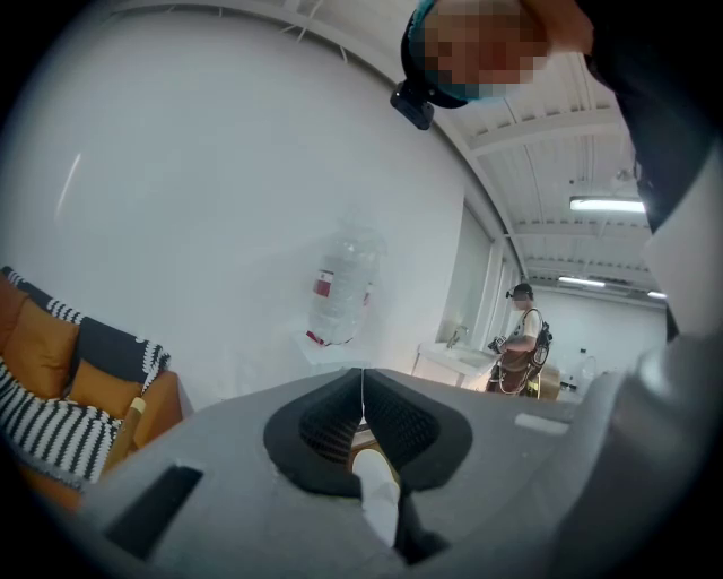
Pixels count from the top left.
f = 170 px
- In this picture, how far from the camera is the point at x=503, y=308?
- 3.26 meters.
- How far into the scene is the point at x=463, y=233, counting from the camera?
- 1.96 meters.
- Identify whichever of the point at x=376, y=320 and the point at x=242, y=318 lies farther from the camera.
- The point at x=376, y=320.
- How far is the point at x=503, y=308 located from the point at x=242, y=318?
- 4.61 meters.
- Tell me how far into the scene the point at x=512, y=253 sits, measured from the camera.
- 3.15 meters.
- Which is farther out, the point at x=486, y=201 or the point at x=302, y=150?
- The point at x=486, y=201.
